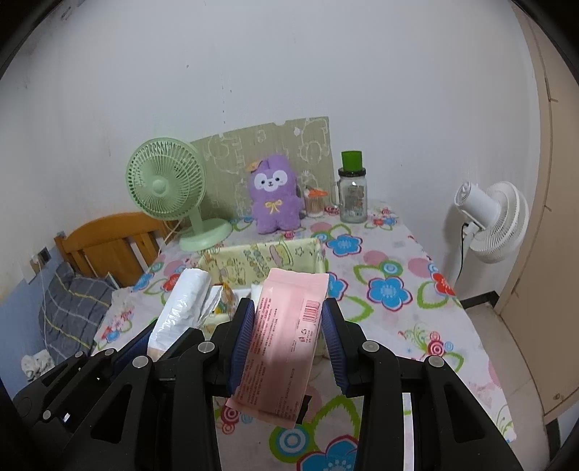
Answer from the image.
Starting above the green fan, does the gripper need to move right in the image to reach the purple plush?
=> yes
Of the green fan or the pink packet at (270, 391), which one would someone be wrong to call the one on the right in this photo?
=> the green fan
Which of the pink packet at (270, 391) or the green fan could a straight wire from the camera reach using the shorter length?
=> the pink packet
